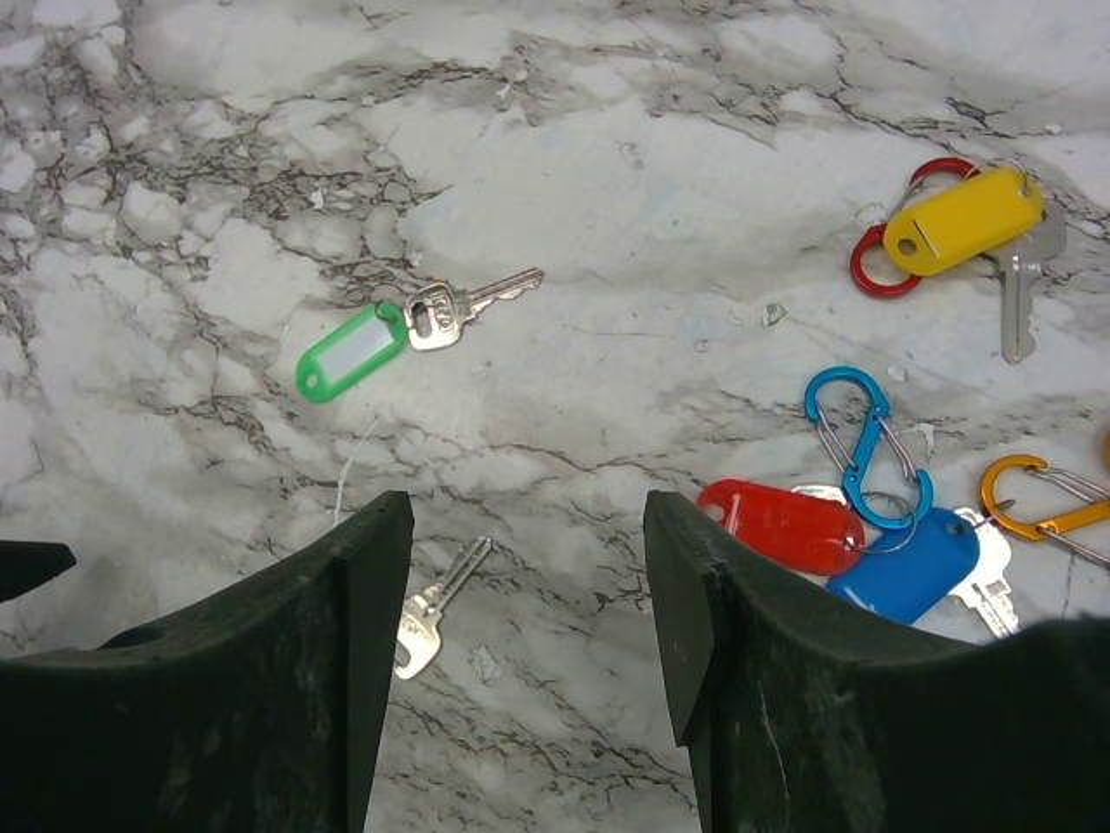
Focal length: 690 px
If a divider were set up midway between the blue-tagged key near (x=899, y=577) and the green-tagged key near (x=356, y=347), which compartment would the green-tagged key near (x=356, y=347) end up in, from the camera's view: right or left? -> left
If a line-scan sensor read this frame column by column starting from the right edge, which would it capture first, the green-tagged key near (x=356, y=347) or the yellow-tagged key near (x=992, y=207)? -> the yellow-tagged key
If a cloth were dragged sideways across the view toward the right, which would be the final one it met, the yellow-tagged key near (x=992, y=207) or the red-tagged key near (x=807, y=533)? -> the yellow-tagged key
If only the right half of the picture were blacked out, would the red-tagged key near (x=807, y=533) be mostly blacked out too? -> yes
